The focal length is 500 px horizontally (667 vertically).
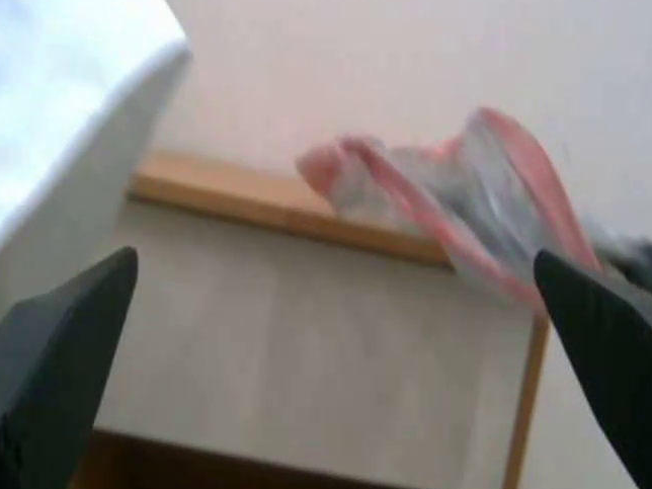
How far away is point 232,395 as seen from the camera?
0.392m

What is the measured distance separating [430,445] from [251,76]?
457 millimetres

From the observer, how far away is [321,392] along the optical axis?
39.7 centimetres

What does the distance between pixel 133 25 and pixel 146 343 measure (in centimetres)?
28.7

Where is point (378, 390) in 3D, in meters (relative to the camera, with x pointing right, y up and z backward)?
(0.041, -0.089, -0.402)

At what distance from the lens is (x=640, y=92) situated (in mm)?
744

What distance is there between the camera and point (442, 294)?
394 mm

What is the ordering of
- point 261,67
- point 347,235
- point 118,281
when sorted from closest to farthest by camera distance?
point 118,281 → point 347,235 → point 261,67

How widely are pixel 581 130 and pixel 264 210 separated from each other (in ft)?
1.884

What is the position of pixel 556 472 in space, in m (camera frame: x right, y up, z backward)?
(0.361, -0.270, -0.796)

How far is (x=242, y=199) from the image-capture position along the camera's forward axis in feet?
1.178

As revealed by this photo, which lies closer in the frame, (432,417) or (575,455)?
(432,417)

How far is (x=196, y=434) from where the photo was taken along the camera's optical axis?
0.394 m

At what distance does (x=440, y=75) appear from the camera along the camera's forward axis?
2.355 feet

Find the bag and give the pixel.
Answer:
[462,188]

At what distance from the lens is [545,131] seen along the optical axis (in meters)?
0.736

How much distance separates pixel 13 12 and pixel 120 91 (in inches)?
1.10

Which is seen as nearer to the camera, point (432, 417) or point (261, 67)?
point (432, 417)
